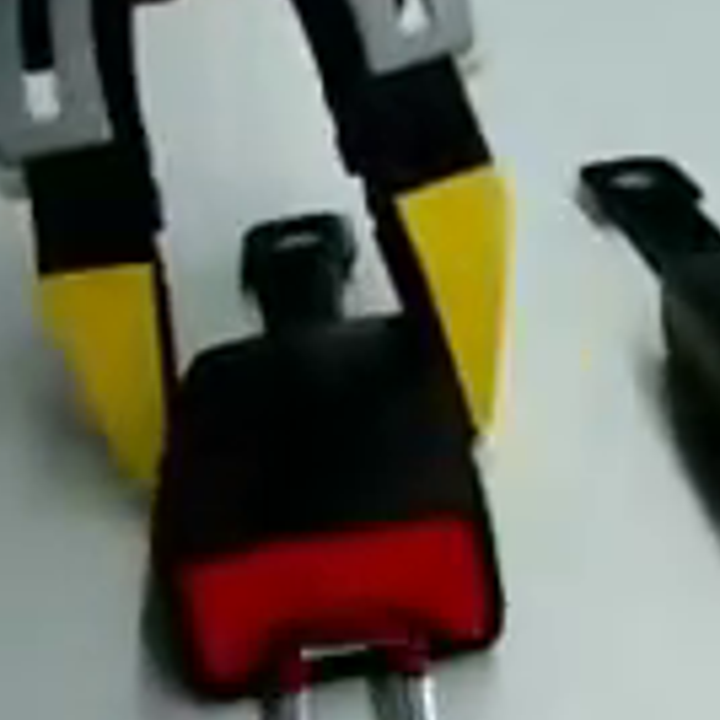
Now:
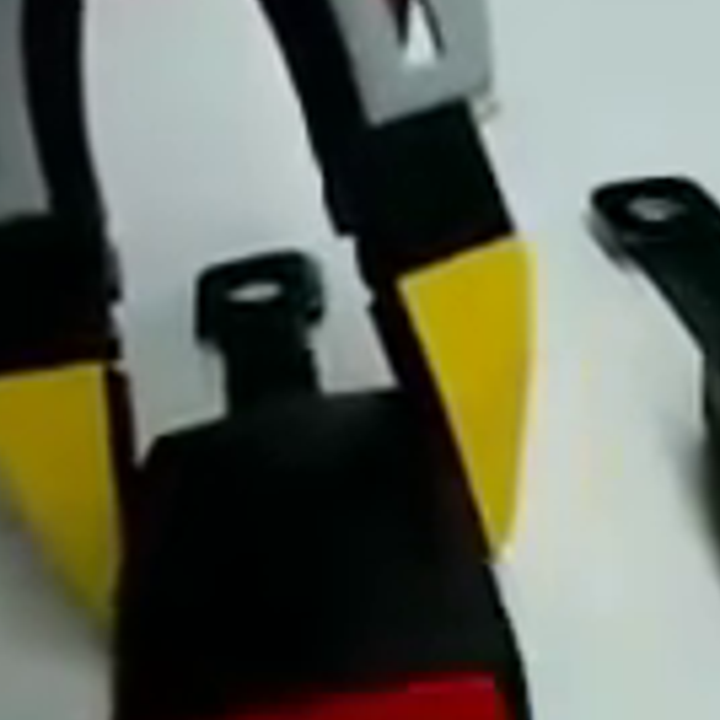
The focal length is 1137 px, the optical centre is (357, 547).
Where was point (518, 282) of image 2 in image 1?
[496, 207]
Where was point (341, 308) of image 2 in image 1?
[363, 254]
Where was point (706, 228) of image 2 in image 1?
[677, 196]
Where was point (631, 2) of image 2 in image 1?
[632, 21]
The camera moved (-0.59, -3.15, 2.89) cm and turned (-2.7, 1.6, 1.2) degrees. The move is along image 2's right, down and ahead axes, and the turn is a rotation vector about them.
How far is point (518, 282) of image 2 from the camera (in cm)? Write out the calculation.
Match in image 1: (496, 207)
Lens distortion: too large to triangulate
Depth ≈ 16.9 cm
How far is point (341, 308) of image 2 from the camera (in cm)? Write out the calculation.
Match in image 1: (363, 254)
Lens distortion: small
With the camera's turn undone = (363, 254) rotated by (2.7, -1.6, -1.2) degrees = (324, 196)
Shift in y = 196 − 308 = -112 px
Pixels from centre = 196 − 547 = -351 px
Depth = (focal length × move down − pixels from centre × move ahead) / shift = (1137 × (-3.15) − (-351) × 2.89) / (-112) = (-3581.55 − (-1014.39)) / (-112) = -2567.16 / (-112) = 22.9 cm
